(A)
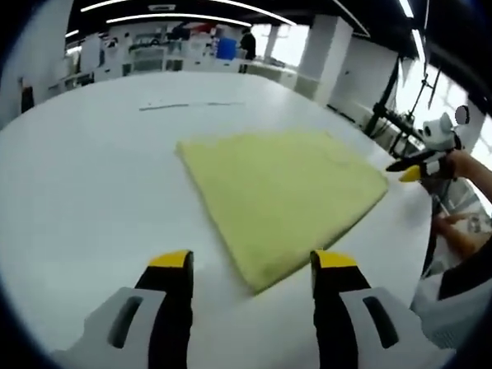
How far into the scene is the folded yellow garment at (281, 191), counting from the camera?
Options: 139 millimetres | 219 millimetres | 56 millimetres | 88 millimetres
219 millimetres
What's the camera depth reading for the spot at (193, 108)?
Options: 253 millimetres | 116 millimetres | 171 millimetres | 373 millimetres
373 millimetres
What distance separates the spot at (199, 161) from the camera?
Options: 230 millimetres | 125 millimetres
230 millimetres
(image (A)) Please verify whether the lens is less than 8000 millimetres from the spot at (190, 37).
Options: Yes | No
Yes
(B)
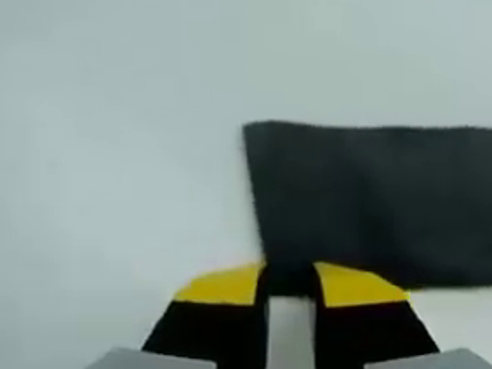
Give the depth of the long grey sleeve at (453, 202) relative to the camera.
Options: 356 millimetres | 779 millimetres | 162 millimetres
162 millimetres
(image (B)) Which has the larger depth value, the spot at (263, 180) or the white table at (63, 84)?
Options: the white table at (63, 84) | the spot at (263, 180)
the white table at (63, 84)
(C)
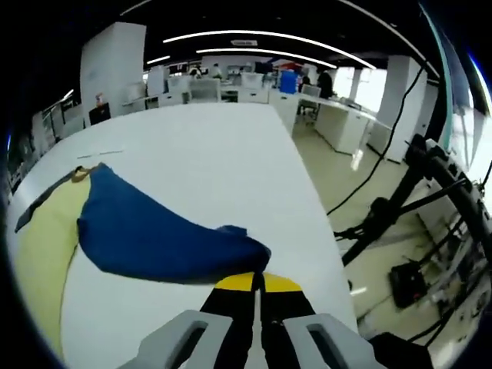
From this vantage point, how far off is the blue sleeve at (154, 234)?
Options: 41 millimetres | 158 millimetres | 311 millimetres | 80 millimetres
158 millimetres
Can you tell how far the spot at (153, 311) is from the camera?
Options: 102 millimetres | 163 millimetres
102 millimetres
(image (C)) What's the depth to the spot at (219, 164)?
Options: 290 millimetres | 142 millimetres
290 millimetres
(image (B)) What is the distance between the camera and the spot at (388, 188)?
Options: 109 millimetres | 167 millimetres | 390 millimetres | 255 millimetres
167 millimetres
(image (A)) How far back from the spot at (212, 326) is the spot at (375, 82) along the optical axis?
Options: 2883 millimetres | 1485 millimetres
2883 millimetres
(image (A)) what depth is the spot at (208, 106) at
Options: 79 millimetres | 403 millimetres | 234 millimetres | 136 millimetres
403 millimetres
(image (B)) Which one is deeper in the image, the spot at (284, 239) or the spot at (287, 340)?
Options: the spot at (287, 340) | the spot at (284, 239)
the spot at (284, 239)
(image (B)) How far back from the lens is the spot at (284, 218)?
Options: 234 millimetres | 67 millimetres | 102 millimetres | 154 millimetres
154 millimetres
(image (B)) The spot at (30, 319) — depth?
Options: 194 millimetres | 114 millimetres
114 millimetres
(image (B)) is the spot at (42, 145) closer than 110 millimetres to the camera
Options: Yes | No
No
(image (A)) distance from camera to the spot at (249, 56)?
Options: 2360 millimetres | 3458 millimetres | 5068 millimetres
3458 millimetres
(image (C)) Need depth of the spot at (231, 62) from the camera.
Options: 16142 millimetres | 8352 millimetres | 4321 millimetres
4321 millimetres
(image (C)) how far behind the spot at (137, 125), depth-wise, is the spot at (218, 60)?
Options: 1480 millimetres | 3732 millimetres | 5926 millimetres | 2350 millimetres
3732 millimetres
